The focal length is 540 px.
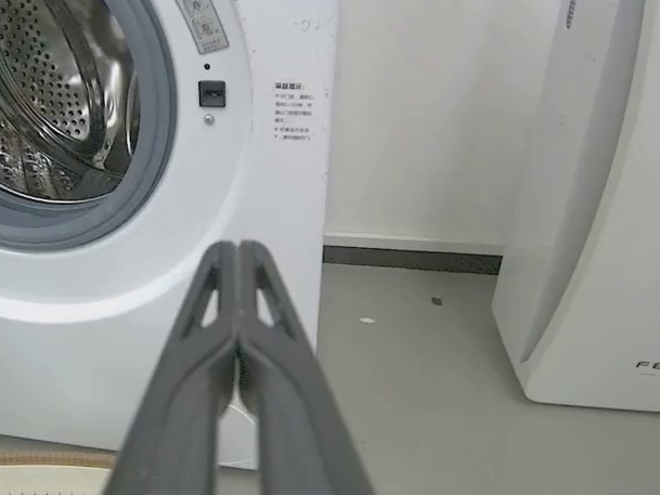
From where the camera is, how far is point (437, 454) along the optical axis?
735 millimetres

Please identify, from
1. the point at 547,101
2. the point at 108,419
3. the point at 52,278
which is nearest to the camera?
the point at 52,278

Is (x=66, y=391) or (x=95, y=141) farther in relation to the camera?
(x=95, y=141)

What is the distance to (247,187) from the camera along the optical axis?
0.450m

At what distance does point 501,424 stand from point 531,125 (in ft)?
1.560

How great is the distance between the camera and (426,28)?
0.857 m

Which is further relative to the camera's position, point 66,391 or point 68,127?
point 68,127

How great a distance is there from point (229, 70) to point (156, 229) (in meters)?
0.170

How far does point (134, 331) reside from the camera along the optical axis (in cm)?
53.6

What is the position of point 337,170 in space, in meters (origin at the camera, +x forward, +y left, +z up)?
(0.980, -0.012, 0.141)

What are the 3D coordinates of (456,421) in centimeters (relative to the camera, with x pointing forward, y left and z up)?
(78.2, -17.0, -23.8)

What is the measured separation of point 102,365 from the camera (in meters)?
0.562

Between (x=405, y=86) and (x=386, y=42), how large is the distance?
0.078 meters

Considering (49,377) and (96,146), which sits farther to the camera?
(96,146)

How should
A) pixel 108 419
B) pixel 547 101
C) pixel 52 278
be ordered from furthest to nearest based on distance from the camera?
pixel 547 101 > pixel 108 419 > pixel 52 278

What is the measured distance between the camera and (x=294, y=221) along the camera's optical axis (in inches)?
18.37

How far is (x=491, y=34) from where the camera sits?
86.2 centimetres

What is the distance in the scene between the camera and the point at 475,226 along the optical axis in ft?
3.405

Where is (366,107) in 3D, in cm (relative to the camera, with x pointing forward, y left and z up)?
(92.1, -6.1, 23.8)

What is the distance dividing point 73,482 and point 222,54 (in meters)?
0.434

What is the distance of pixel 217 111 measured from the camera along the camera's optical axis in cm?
43.3

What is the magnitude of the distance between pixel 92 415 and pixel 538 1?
849 mm

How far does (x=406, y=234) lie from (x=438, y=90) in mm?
274
